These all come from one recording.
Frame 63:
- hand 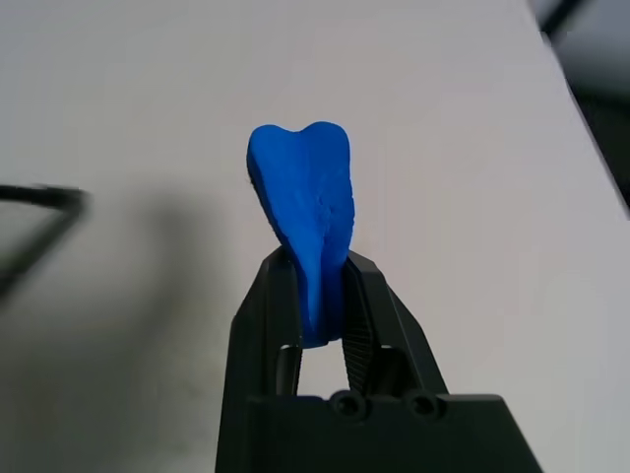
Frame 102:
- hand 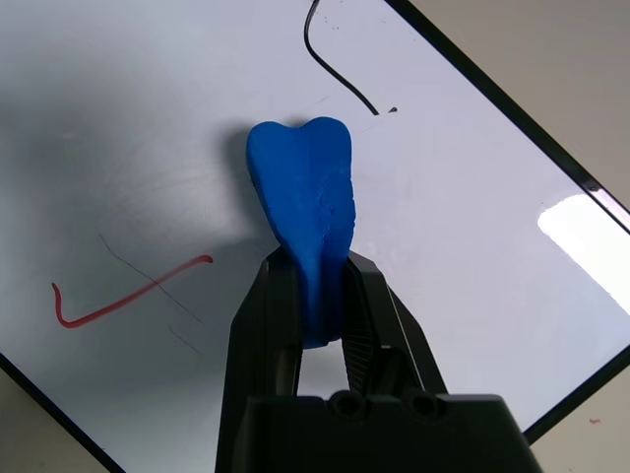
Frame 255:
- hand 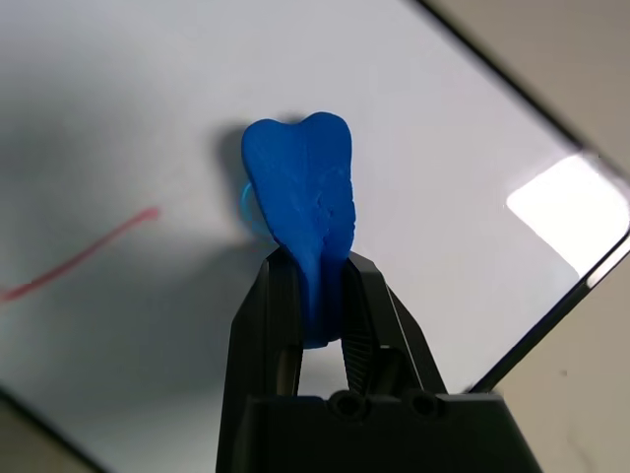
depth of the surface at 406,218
approximately 177 mm
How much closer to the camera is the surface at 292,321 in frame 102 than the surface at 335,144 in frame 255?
51 mm
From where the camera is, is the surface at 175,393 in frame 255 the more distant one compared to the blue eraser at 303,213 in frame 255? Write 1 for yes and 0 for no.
1
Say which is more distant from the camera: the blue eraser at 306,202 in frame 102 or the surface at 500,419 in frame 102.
the blue eraser at 306,202 in frame 102
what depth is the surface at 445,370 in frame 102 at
approximately 193 mm
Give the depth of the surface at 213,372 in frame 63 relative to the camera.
approximately 200 mm
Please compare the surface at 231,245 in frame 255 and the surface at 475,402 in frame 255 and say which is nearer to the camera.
the surface at 475,402 in frame 255
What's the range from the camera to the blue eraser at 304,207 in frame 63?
approximately 118 mm
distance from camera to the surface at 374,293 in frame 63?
approximately 103 mm
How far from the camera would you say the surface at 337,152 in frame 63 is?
approximately 126 mm
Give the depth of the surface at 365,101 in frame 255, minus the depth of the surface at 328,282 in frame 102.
50 mm
